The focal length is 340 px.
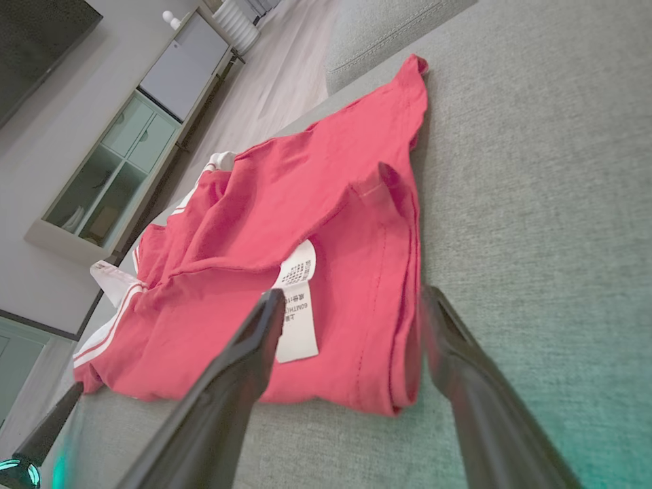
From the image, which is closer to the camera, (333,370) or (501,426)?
(501,426)

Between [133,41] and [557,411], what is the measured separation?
3.241m

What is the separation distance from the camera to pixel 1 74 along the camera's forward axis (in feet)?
6.253

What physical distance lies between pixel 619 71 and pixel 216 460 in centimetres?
19.0

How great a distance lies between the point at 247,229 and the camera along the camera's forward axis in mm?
265

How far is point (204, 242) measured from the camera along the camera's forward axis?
27.0 cm

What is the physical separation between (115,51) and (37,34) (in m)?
0.472

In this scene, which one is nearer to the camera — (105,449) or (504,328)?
(504,328)

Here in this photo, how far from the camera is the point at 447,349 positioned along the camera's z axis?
77mm

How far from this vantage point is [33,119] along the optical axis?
6.635 ft

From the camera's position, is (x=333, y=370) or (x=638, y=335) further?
(x=333, y=370)

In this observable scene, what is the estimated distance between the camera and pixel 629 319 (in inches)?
3.42

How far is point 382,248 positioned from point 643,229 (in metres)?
0.091

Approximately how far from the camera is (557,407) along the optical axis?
0.088 meters

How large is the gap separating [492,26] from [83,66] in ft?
9.330

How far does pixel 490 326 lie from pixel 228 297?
6.41 inches

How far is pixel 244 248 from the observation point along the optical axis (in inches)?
9.72

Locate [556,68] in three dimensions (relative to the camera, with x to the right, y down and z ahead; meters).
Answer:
(0.106, -0.081, 0.151)

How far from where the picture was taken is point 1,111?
1.871 metres

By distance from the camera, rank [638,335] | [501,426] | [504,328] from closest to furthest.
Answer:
[501,426] → [638,335] → [504,328]

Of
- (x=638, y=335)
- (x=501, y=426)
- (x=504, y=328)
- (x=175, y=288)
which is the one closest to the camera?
(x=501, y=426)

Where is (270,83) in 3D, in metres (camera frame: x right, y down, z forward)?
(-0.316, -0.927, 2.028)

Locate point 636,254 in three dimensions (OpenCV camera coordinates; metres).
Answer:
(0.094, 0.003, 0.093)
